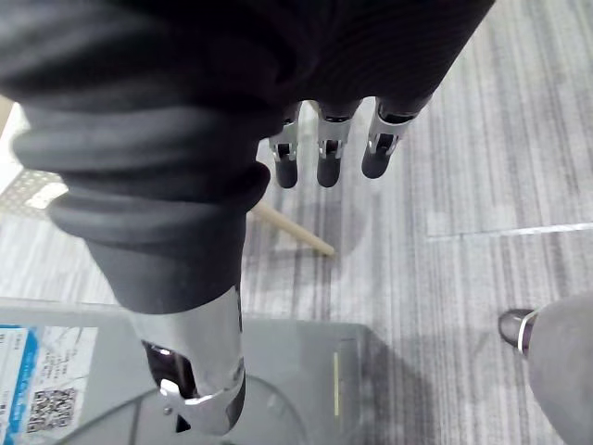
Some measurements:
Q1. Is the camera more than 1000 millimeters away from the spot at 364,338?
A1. nope

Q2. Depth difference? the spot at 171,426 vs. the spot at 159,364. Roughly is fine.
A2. 132 millimeters

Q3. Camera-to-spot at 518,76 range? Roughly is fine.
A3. 598 millimeters

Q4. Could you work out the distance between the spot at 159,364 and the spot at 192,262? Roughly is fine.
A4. 35 millimeters

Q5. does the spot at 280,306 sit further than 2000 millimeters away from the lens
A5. nope

